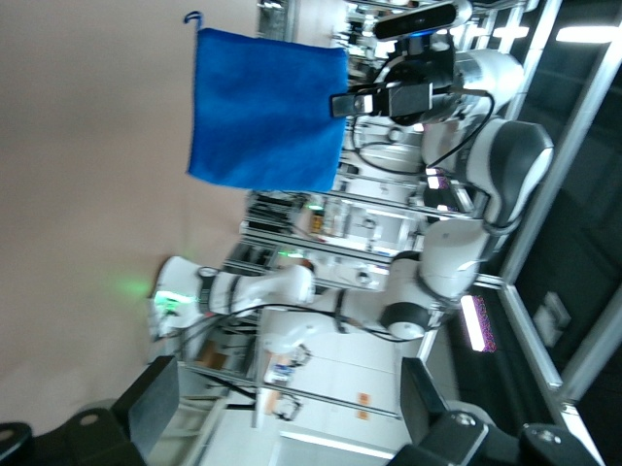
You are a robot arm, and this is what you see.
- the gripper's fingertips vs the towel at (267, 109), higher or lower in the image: lower
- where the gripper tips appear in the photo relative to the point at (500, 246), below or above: below
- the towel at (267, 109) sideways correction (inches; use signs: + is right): -1.7
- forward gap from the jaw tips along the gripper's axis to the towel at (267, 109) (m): 0.279
